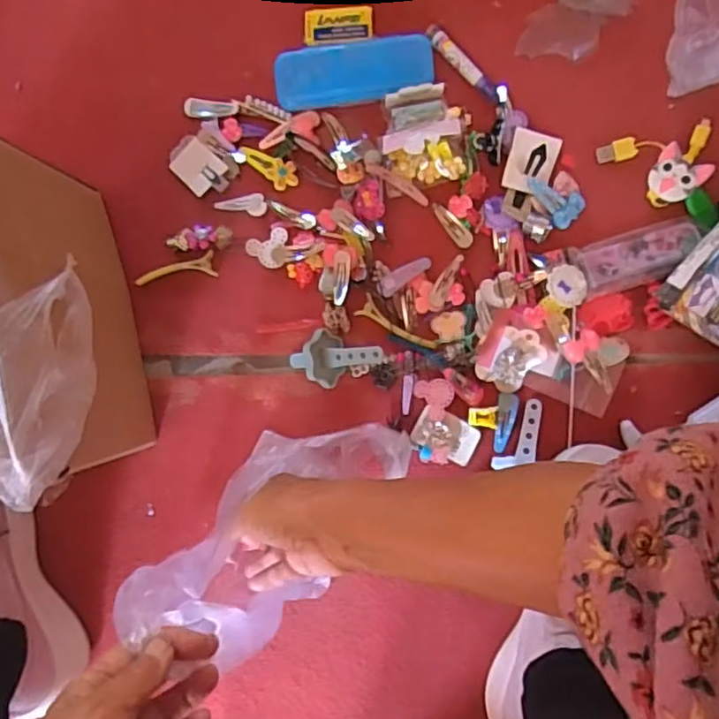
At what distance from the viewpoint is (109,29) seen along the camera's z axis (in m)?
0.604

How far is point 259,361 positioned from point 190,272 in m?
0.101

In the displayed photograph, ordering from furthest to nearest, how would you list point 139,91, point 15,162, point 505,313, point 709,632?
point 139,91 → point 505,313 → point 15,162 → point 709,632

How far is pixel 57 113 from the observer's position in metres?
0.584

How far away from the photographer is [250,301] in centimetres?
55.7

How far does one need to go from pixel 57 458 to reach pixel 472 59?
0.448m

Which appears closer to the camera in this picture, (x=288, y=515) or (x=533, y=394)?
(x=288, y=515)

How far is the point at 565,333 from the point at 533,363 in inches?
1.40

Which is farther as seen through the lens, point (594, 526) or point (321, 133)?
point (321, 133)

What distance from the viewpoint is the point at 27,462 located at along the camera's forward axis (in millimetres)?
344

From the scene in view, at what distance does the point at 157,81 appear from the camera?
58.0 cm

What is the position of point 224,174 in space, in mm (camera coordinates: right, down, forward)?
(-119, -163, 561)

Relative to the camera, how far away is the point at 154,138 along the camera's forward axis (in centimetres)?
57.0

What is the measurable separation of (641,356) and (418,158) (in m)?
0.249

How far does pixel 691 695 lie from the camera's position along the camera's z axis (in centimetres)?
16.7

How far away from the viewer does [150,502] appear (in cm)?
56.6

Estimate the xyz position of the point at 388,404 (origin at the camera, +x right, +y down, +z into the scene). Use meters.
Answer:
(0.025, 0.039, 0.545)

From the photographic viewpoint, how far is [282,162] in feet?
1.820

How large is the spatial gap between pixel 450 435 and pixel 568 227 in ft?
0.659

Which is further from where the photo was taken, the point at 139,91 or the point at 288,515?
the point at 139,91

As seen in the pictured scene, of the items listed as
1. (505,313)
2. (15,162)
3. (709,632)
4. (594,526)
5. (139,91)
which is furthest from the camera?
(139,91)

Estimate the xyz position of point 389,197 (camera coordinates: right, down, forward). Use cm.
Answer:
(2.6, -14.0, 54.9)
